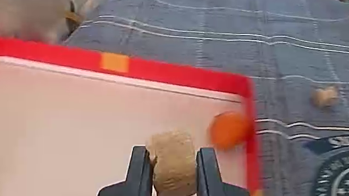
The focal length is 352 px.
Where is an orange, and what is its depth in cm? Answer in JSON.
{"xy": [229, 129], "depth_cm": 25.4}
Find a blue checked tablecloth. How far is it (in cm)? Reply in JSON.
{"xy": [319, 35], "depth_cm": 43.1}
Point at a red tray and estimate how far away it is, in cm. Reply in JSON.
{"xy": [115, 64], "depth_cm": 32.0}
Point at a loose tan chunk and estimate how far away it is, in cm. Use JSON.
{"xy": [325, 95], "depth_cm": 30.9}
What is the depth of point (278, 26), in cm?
44.6
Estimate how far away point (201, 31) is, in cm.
43.0
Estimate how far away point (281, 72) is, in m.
0.361
